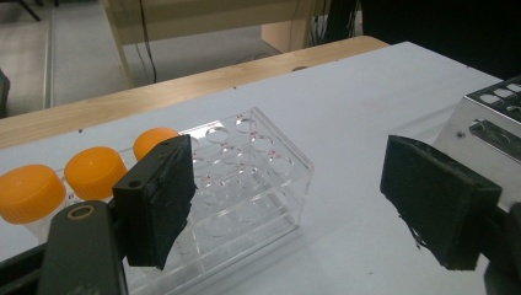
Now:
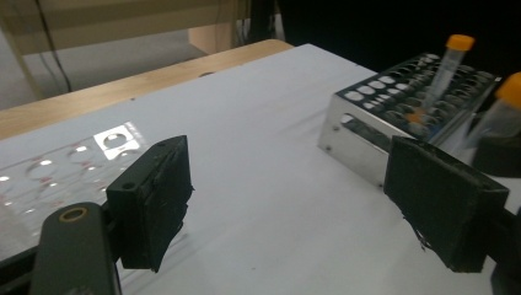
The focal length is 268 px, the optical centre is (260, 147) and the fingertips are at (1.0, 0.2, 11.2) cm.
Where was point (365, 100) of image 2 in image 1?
[506, 104]
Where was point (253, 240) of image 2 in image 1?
[368, 241]
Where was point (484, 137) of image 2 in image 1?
out of view
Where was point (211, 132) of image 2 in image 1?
[313, 126]
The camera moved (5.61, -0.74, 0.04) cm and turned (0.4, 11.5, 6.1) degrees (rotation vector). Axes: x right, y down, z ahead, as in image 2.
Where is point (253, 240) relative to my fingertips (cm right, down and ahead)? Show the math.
In image 1: (368, 241)
Lens distortion: small
With the camera's turn undone = (368, 241) rotated by (-0.4, -11.5, -6.1) degrees = (318, 229)
Shift in x = 318 − 253 = 65 px
Pixels from centre = 318 − 260 = 58 px
Depth = (focal length × move right − pixels from centre × move ahead) / shift = (268 × 5.61 − 58 × 0.04) / 65 = (1503.48 − 2.32) / 65 = 1501.16 / 65 = 23.1 cm
Right of the camera = (x − centre x) × depth / focal length = (253 − 260) × 23.1 / 268 = -0.6 cm
Down from the camera = (y − centre y) × depth / focal length = (240 − 147) × 23.1 / 268 = 8.0 cm
From the fingertips = (right, down, depth) − fingertips = (-0.6, 8.0, 23.1) − (1.0, 0.2, 11.2) = (-1.6, 7.8, 11.9) cm
Between the fingers? no
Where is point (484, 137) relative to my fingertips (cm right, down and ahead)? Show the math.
In image 1: out of view, so can't triangulate
Depth ≈ 14.0 cm
Right of the camera ≈ 11.9 cm
Down from the camera ≈ -0.6 cm
From the fingertips = (right, down, depth) − fingertips = (11.9, -0.6, 14.0) − (1.0, 0.2, 11.2) = (10.9, -0.8, 2.8) cm
Between the fingers? no
